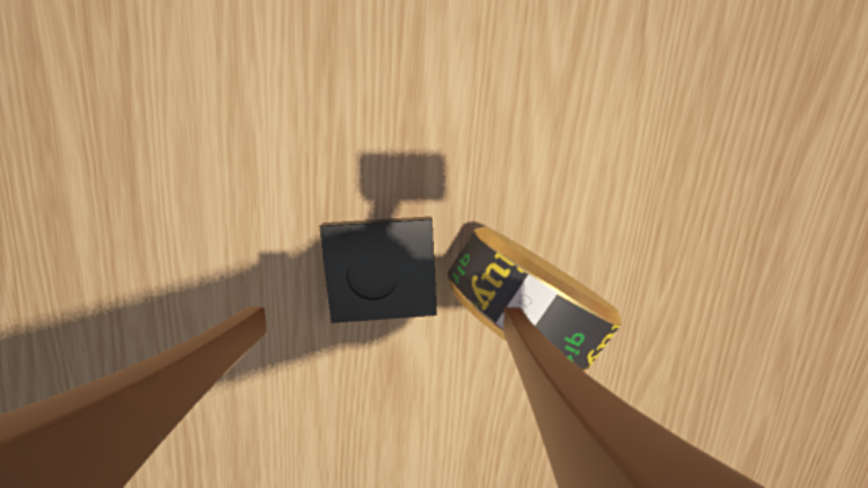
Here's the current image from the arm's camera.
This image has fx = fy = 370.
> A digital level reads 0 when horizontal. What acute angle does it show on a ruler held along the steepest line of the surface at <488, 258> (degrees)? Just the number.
60
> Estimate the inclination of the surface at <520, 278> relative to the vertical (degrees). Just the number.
54
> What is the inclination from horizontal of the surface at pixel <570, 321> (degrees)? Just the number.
2
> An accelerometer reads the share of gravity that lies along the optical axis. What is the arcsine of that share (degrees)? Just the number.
76
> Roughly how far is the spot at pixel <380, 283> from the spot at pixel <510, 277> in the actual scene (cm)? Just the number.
9.4
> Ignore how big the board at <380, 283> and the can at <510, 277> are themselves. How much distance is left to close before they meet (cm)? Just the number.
1.3
